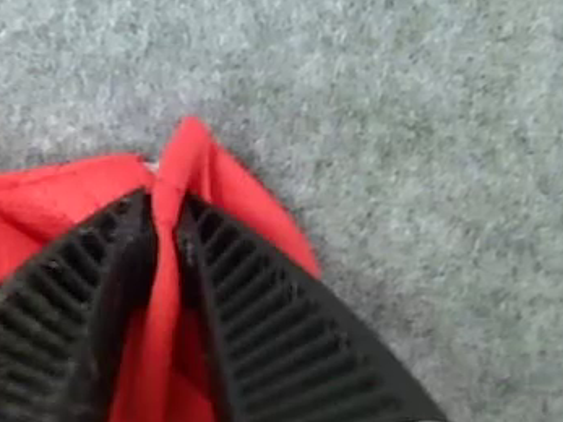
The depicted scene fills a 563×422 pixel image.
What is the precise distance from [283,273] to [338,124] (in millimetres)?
37

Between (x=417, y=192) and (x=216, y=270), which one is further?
(x=417, y=192)

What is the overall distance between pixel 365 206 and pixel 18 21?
0.071 m

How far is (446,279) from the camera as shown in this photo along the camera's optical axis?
0.148 meters

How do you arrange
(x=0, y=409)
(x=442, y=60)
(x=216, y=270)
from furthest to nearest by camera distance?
1. (x=442, y=60)
2. (x=216, y=270)
3. (x=0, y=409)

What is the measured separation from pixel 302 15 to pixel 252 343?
61 mm

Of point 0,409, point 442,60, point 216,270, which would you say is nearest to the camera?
point 0,409

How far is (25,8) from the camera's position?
12.0 centimetres

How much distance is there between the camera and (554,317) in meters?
0.154

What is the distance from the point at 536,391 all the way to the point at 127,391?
0.081 m

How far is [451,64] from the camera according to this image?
13.8 cm

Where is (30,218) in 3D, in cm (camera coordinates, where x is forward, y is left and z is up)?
(12.7, 4.4, -0.2)

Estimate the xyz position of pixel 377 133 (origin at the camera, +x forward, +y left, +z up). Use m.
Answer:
(0.138, -0.018, 0.014)

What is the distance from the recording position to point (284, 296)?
108 mm

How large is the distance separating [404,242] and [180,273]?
1.75 inches

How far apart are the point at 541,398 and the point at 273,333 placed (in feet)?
0.256

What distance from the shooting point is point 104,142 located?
12.8 cm

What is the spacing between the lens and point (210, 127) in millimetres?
132

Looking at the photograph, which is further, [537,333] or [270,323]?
[537,333]

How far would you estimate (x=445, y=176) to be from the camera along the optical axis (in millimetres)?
143

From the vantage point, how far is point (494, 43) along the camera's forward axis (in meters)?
0.139

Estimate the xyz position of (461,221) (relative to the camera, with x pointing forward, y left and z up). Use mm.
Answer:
(146, -34, -2)

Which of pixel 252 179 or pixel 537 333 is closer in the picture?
pixel 252 179
